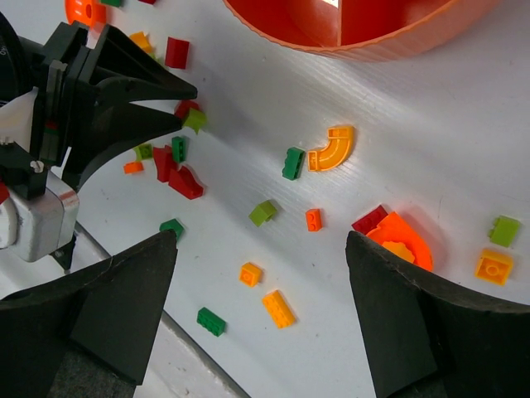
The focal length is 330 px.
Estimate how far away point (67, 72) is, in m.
0.175
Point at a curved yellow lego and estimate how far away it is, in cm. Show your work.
Location: (323, 159)
Edge pixels: (314, 171), (352, 126)
Size in pixels = √((352 - 314)² + (171 - 126)²) = 59 px
Real size ≈ 4.1 cm
Distance from the camera = focal length × real size / size in pixels = 330 × 4.1 / 59 = 22.9 cm
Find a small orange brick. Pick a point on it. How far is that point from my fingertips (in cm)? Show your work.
Where the fingertips would meet: at (259, 237), depth ≈ 14.9 cm
Small orange brick: at (251, 274), depth ≈ 29.7 cm
Ahead = object depth - fingertip depth = 29.7 - 14.9 = 14.8 cm
Right of the fingertips ≈ -1.3 cm
Down from the fingertips ≈ 5.2 cm
Distance = √(ahead² + right² + down²) = √(14.8² + (-1.3)² + 5.2²) = 15.7 cm
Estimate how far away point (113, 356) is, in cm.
9.1
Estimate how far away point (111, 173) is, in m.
0.392
